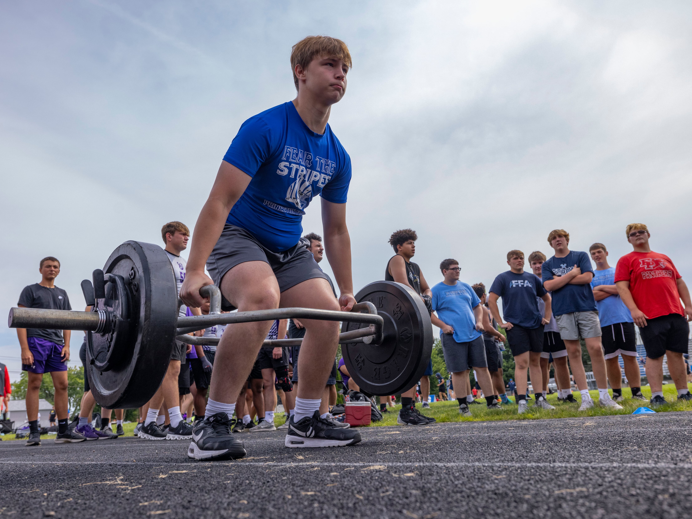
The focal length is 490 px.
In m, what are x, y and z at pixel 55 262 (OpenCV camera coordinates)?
(-3.98, 0.05, 6.62)

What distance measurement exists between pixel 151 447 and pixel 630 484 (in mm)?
3881

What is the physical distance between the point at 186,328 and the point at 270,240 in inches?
38.6

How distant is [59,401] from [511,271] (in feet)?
20.7

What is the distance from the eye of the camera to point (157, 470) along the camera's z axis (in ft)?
7.55

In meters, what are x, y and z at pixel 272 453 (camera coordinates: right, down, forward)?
(-0.43, 1.12, 2.82)

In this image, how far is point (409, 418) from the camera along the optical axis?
18.6ft

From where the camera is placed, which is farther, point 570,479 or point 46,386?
point 46,386

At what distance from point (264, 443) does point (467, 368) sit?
3871 millimetres

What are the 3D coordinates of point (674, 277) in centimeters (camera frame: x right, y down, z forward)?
(386, 21, 585)

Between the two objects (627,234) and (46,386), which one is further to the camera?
(46,386)

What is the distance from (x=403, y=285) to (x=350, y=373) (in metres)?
0.73

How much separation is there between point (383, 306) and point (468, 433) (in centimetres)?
120

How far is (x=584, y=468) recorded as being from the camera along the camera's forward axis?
163 cm

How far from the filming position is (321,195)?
338 centimetres

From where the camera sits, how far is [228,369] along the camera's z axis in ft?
8.52

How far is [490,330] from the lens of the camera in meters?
8.83

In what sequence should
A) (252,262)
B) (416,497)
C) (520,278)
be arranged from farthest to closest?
(520,278)
(252,262)
(416,497)

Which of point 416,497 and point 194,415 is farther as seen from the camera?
point 194,415

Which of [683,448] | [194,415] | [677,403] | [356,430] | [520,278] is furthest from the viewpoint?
[194,415]

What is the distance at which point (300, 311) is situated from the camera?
2.13 meters

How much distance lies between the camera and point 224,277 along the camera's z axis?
2.74 meters

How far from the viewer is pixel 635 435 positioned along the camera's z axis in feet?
8.90
